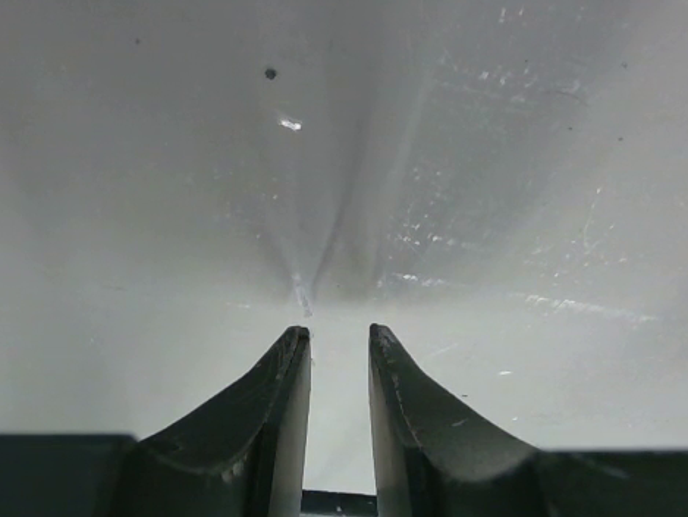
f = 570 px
Could you work out the distance between pixel (209,438) and pixel (455,134)?
A: 7.2 cm B: 12.2 cm C: 4.2 cm D: 20.8 cm
Answer:
A: 7.2 cm
So how far is pixel (505,94) from pixel (379,174)?
A: 0.8 cm B: 3.0 cm C: 1.5 cm
Answer:
B: 3.0 cm
Guess how far pixel (209,438) is from the lens.
A: 7.7 cm B: 16.2 cm
Answer:
A: 7.7 cm
What's the depth to pixel (455,134)?
A: 16.4 cm B: 24.0 cm C: 11.2 cm
Answer:
C: 11.2 cm
